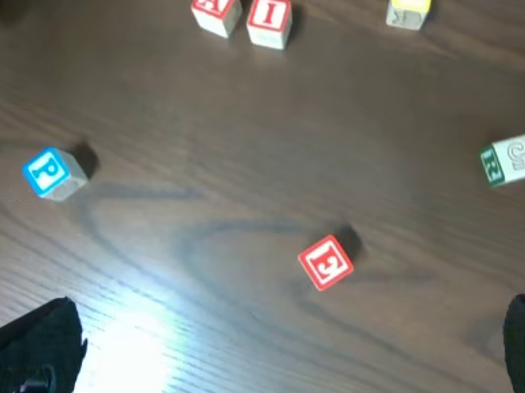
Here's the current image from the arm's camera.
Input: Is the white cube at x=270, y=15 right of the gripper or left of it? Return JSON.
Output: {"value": "left"}
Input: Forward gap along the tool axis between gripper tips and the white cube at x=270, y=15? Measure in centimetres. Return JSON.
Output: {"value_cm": 29.9}
